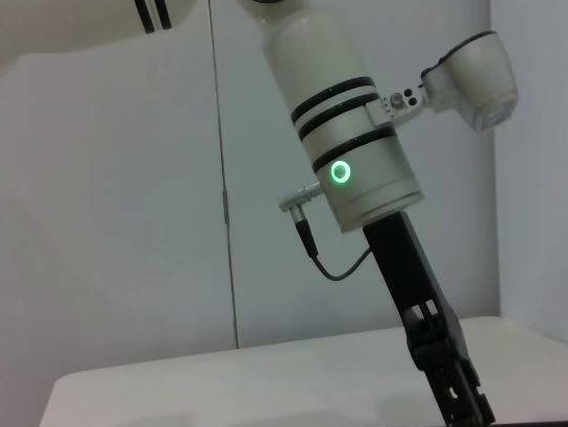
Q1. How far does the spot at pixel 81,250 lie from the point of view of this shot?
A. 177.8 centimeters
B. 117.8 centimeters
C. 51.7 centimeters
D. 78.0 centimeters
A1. D. 78.0 centimeters

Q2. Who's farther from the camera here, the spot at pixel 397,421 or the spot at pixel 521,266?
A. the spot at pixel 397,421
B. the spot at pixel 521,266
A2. B. the spot at pixel 521,266

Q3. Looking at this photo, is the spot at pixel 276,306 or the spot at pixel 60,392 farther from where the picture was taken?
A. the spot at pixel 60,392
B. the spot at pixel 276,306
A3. B. the spot at pixel 276,306

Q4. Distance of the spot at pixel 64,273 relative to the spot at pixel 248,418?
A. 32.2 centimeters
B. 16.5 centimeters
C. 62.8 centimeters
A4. A. 32.2 centimeters

